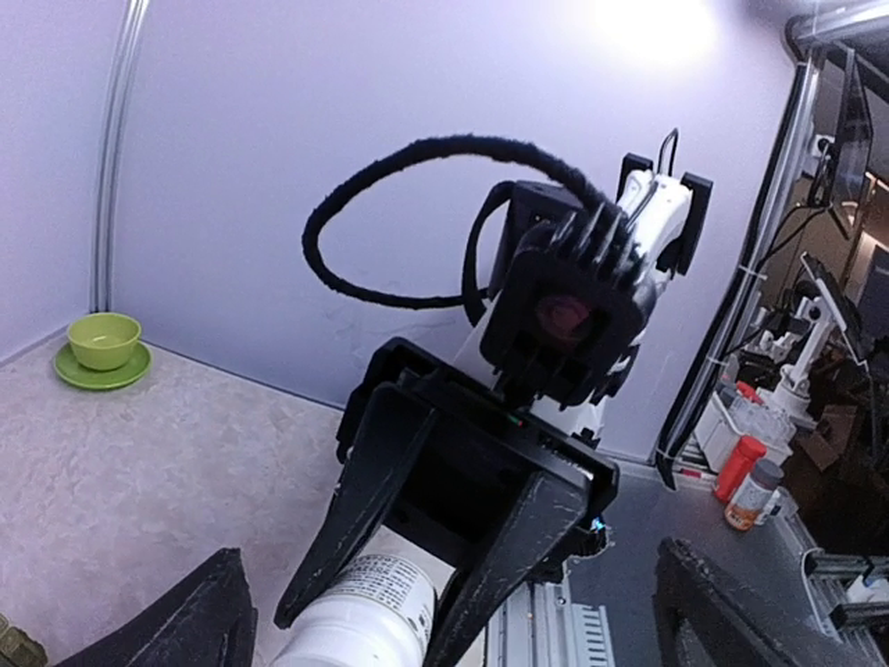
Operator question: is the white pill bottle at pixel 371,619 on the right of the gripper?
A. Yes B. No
B. No
